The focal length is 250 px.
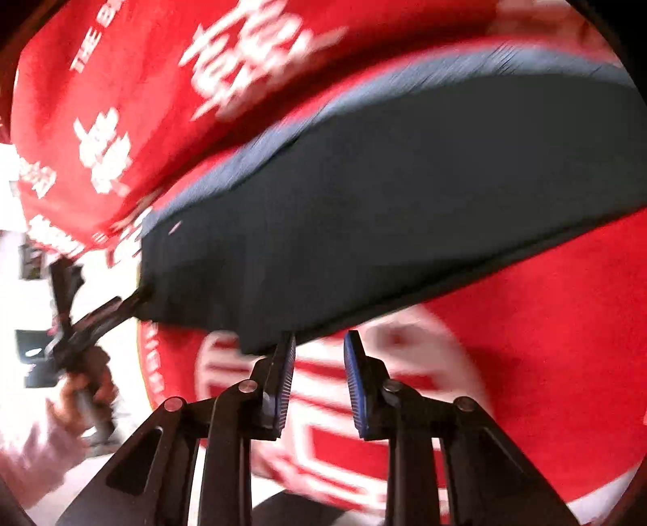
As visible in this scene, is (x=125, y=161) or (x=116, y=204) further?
(x=116, y=204)

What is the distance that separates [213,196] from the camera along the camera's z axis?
0.26 meters

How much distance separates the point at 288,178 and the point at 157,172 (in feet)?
1.03

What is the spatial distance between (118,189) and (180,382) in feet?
1.28

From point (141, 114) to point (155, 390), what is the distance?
476 millimetres

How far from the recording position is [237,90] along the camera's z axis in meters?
0.22

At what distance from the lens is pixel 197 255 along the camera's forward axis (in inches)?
9.85

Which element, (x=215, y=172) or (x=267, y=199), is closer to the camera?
(x=267, y=199)

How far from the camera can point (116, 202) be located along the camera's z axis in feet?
1.30

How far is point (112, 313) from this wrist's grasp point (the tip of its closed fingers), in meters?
0.22

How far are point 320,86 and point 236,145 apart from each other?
15.7 cm

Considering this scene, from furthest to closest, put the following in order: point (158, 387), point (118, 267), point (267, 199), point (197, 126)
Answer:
1. point (118, 267)
2. point (158, 387)
3. point (197, 126)
4. point (267, 199)

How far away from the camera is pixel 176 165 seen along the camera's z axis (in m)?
0.34

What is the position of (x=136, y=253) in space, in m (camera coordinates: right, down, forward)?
(-0.420, -0.050, 0.461)

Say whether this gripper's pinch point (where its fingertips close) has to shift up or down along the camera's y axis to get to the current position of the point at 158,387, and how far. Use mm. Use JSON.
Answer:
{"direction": "down", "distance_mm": 173}

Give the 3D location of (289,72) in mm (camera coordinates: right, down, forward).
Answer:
(-31, -221, 204)

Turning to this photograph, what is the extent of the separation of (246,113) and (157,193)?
11.68 inches

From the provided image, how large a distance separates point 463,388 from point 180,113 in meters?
0.42

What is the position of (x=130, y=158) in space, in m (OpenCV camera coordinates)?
(-0.320, -0.199, 0.299)

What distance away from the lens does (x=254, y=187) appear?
21.4 centimetres

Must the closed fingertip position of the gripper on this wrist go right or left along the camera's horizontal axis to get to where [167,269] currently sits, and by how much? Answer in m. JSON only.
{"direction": "left", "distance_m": 0.199}

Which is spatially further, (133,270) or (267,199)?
(133,270)

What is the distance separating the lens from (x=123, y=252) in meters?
0.53

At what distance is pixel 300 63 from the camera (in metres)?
0.19

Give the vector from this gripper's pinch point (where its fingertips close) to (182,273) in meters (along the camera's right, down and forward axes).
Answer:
(-0.162, -0.038, 0.134)

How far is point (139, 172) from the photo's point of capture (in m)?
0.33

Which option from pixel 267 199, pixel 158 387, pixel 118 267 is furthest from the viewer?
pixel 118 267
